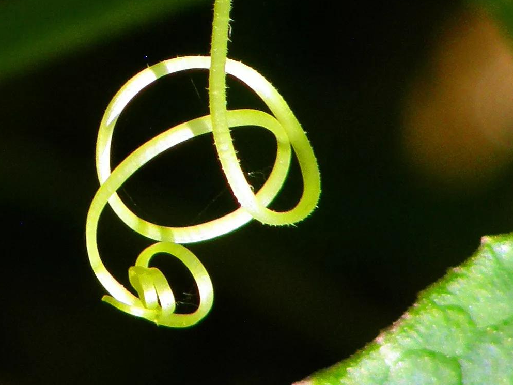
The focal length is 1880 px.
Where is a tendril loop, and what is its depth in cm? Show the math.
Position in the image: (173, 237)
Edge pixels: (114, 305), (266, 81)
Size in pixels = sqrt((266 - 114)**2 + (305 - 81)**2) = 271 px
Real size ~ 2.4 cm
Distance = focal length * real size / size in pixels = 1880 * 2.4 / 271 = 16.6 cm
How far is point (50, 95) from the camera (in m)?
0.257
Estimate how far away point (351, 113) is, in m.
0.250
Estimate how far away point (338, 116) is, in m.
0.249
